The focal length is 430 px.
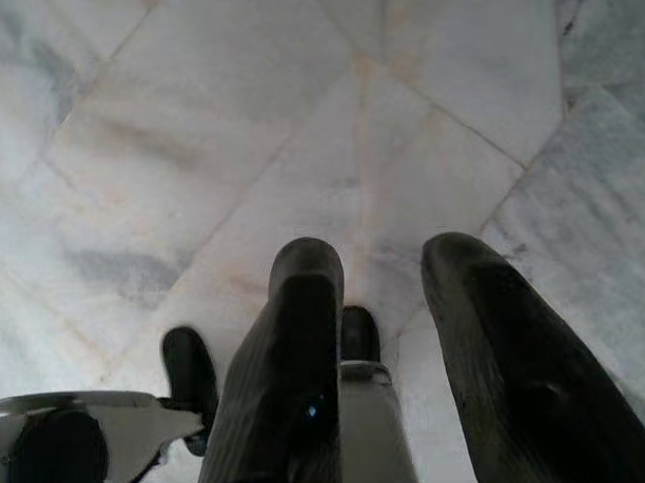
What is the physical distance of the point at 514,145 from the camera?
619mm

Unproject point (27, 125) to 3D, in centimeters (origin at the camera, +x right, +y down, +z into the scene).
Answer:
(-48.5, -19.1, 70.1)

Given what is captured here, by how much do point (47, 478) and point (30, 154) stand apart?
57.9cm

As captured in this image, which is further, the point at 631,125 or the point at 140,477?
the point at 631,125

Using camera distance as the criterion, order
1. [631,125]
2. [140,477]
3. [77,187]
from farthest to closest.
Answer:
[77,187] > [631,125] > [140,477]

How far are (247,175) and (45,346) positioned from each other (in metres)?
0.424

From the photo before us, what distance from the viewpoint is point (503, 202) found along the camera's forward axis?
61.8 cm

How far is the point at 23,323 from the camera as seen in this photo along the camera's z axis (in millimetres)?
687

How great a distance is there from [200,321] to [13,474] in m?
0.370

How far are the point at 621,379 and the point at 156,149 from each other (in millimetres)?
773

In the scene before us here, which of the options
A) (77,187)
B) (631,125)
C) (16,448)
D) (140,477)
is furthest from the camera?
(77,187)

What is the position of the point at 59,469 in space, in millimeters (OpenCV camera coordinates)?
(-193, 168, 313)

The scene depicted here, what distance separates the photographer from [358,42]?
0.645 metres

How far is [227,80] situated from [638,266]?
670mm

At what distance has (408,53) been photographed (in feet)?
2.092

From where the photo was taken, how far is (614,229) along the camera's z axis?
0.605 m

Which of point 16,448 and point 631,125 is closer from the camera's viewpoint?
point 16,448

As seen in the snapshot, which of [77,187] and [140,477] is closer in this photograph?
[140,477]

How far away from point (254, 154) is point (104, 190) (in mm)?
251

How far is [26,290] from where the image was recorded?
68.9 cm

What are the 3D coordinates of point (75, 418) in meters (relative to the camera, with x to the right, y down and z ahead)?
(-0.191, 0.137, 0.330)

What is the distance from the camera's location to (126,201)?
2.213 ft

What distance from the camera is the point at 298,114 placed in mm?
649
